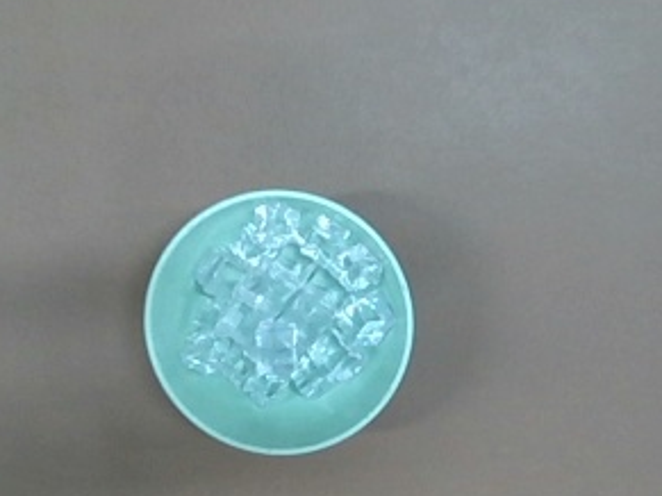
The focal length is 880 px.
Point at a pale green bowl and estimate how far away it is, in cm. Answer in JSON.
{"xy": [290, 426], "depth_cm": 47.1}
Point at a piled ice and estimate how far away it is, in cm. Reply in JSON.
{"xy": [290, 319], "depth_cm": 46.8}
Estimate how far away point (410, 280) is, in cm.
48.8
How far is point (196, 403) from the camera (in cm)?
46.3
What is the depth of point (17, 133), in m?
0.475
